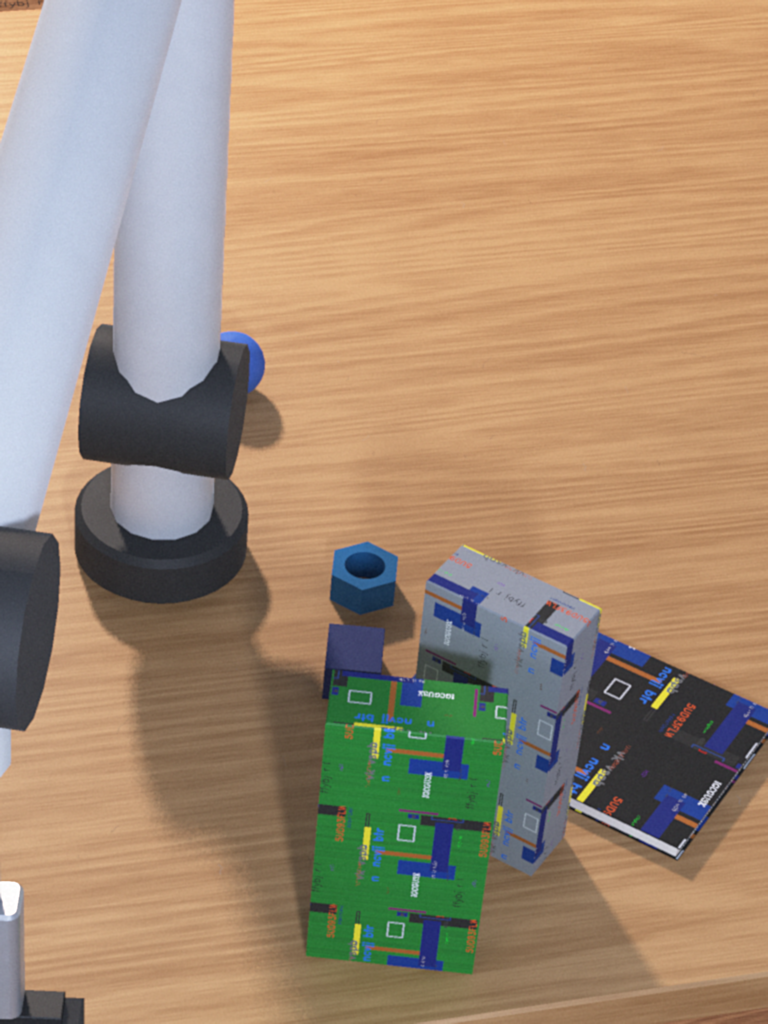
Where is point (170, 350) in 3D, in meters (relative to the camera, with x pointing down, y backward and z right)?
(-0.090, -1.607, -0.120)

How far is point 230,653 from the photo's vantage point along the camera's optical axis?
1679 millimetres

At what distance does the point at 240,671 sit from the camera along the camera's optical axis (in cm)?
166.8

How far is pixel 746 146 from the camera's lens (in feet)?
7.019

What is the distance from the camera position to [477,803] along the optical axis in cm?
142.3

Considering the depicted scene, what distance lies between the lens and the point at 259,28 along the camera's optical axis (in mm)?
2217

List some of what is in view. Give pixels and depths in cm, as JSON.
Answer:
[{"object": "nut", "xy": [365, 567], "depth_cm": 173.3}]

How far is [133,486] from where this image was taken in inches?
66.03

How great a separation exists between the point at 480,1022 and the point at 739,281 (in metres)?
0.699

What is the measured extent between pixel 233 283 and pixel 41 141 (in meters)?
0.721

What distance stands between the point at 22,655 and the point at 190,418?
527 mm

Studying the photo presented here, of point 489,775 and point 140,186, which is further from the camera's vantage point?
point 140,186

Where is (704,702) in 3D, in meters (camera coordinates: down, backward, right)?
(0.110, -1.663, 0.186)

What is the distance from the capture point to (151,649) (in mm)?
1677

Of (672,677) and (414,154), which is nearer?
(672,677)

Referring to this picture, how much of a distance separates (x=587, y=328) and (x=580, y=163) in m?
0.203

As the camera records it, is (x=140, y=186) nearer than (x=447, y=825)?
No

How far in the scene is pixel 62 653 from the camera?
65.69 inches
